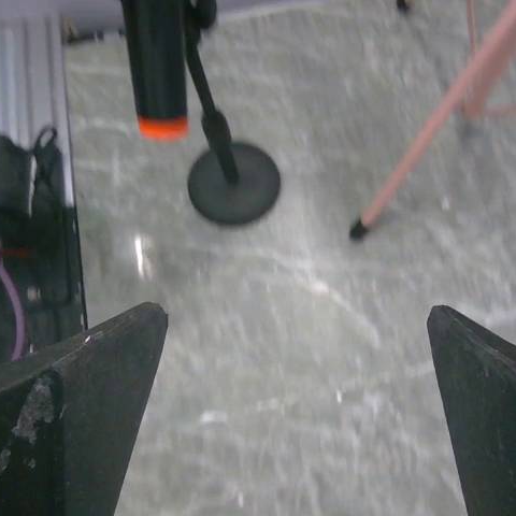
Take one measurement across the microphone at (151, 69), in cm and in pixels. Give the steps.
Actual size ≈ 3.2 cm
Opposite edges: (130, 70), (184, 69)
Size in pixels = √((184 − 130)² + (70 − 69)²) = 54 px
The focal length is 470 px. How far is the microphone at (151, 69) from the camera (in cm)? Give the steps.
Distance from the camera = focal length × actual size ÷ size in pixels = 470 × 3.2 ÷ 54 = 27.9 cm
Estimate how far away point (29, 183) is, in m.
0.45
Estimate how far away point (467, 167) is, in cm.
57.8
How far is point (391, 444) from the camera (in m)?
0.49
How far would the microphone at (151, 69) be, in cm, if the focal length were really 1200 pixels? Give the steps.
Distance from the camera = focal length × actual size ÷ size in pixels = 1200 × 3.2 ÷ 54 = 71.1 cm
